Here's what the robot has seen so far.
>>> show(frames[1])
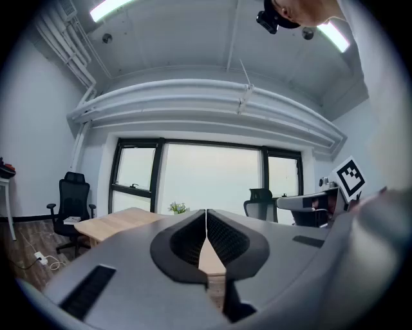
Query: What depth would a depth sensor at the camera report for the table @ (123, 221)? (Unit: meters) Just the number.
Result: 0.62
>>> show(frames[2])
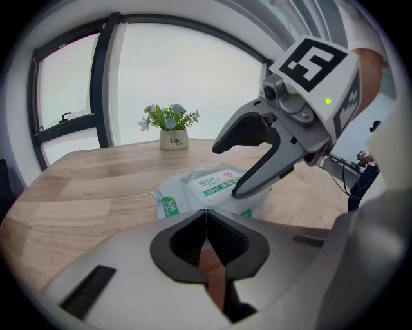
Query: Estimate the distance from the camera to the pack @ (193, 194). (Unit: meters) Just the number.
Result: 0.13
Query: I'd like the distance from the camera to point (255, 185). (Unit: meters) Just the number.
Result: 0.10
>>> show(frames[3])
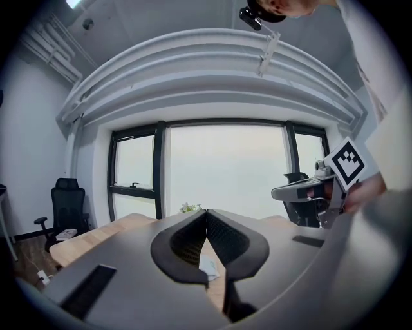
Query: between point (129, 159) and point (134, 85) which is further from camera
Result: point (129, 159)
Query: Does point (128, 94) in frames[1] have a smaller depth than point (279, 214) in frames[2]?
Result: no
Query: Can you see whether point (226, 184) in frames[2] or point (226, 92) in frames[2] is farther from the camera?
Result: point (226, 92) in frames[2]
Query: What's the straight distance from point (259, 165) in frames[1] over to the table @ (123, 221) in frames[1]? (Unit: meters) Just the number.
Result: 1.89
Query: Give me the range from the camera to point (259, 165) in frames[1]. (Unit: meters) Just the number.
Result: 1.48
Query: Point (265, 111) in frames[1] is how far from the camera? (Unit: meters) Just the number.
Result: 0.94
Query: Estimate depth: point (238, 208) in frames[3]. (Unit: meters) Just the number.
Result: 1.02
